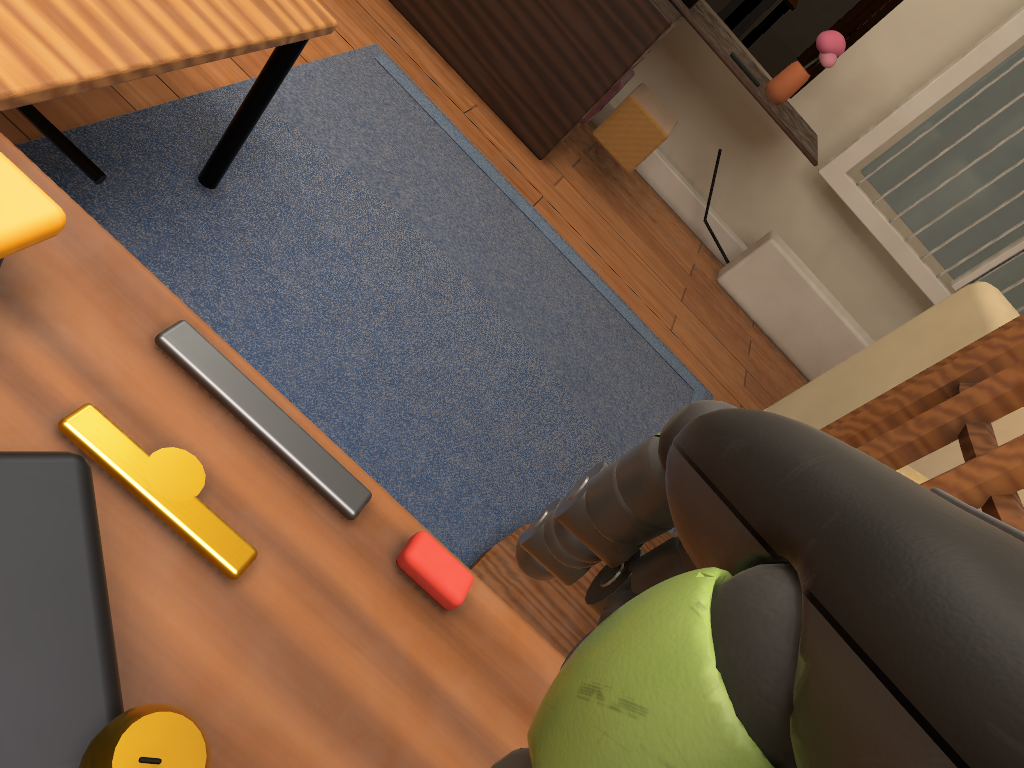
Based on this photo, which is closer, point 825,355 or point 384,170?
point 384,170

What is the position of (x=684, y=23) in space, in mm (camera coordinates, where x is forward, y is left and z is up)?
(3377, -757, 1582)

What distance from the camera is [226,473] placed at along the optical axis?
0.438 meters

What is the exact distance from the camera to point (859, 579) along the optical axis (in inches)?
3.00

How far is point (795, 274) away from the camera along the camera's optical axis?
339.0cm

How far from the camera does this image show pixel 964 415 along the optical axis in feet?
3.129

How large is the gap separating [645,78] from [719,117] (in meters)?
0.384

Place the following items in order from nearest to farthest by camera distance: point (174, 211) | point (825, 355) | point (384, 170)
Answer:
point (174, 211)
point (384, 170)
point (825, 355)

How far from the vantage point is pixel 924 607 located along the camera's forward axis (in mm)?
69

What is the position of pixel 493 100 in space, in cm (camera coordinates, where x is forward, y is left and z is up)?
(290.1, 7.0, 106.9)

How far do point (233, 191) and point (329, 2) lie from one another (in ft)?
3.820

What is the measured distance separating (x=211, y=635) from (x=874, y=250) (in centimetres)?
377.1

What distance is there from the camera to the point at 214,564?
0.400 m

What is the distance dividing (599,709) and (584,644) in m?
0.010

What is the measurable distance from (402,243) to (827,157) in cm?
231.0

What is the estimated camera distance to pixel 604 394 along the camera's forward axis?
2307 mm

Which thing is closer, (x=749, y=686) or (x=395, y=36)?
(x=749, y=686)

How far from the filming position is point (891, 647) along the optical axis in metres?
0.068

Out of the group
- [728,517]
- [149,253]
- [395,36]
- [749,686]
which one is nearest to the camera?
[749,686]

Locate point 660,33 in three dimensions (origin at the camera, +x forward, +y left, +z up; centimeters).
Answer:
(260.7, -50.3, 118.7)

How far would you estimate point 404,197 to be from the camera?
7.124 ft

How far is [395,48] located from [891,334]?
1.866 m

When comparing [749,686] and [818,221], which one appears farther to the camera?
[818,221]
